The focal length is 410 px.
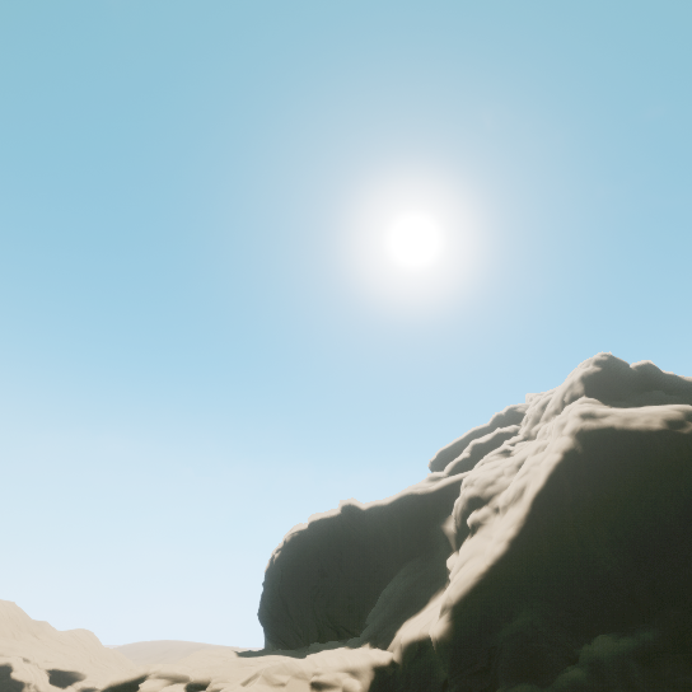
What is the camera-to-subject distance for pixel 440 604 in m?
24.0

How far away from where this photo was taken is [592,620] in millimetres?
20949

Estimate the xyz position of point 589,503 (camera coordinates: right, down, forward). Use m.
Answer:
(14.99, 9.68, 24.45)

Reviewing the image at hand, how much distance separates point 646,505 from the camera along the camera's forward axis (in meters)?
22.0

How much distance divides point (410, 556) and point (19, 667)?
67424mm

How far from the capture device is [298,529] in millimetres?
47389

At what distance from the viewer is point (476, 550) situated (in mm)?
26121

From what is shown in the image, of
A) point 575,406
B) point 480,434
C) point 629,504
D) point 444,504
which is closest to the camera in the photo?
point 629,504

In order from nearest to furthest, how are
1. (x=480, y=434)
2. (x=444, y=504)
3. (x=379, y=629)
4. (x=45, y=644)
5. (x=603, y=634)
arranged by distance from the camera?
(x=603, y=634)
(x=379, y=629)
(x=444, y=504)
(x=480, y=434)
(x=45, y=644)

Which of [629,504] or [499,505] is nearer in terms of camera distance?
[629,504]

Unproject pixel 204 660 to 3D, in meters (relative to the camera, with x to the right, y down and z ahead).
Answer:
(-10.51, 23.69, 32.14)

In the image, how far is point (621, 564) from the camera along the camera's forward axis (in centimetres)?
2186

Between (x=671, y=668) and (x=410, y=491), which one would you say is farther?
(x=410, y=491)

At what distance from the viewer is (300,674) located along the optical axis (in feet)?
69.7

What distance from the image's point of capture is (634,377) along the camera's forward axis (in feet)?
137

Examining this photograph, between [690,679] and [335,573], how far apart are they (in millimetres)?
30459

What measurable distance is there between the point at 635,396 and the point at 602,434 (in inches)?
562

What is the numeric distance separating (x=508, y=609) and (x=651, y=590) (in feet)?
24.2

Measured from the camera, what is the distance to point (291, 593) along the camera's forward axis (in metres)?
42.3

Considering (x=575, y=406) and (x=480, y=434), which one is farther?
(x=480, y=434)

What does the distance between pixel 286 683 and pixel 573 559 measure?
16653 mm

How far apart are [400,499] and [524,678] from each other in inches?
870

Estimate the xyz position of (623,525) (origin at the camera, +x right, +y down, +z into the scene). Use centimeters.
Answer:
(1550, 1005, 2210)
